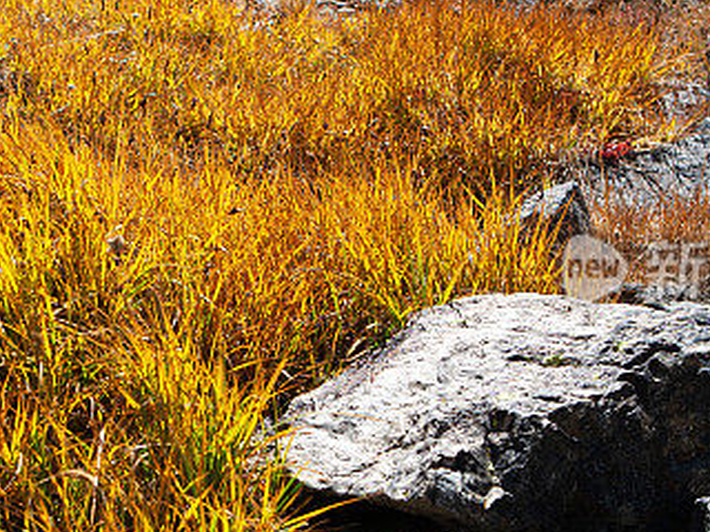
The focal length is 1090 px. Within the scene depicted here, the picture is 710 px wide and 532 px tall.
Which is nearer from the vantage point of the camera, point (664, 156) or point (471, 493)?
point (471, 493)

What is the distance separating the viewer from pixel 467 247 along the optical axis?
4.40 m

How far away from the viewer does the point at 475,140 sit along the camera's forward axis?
19.1 ft

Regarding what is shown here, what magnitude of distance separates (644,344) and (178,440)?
4.64 feet

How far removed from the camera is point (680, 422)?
10.9ft

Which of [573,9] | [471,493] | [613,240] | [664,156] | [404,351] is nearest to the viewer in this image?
[471,493]

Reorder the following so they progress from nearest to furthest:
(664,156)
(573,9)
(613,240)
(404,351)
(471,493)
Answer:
(471,493) → (404,351) → (613,240) → (664,156) → (573,9)

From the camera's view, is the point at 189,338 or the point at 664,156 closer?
the point at 189,338

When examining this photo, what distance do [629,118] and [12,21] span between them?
12.3ft

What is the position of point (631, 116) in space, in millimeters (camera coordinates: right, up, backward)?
(1562, 867, -6693)

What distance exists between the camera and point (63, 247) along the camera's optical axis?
3.72m

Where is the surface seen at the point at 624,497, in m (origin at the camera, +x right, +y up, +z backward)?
(0.73, -0.65, -3.22)

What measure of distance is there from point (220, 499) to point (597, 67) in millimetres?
4736

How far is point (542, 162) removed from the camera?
597cm

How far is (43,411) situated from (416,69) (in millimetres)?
3800

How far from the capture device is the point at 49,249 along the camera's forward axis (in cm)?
365

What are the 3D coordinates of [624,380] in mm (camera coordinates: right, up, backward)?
(758, -330, -3324)

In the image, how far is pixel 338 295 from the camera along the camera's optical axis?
4.17 m

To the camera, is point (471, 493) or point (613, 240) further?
point (613, 240)

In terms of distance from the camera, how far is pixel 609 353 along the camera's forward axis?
3422 mm

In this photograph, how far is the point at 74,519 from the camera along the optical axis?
9.06 ft

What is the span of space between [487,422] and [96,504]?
1.13 metres

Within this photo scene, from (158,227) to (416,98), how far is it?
253 cm
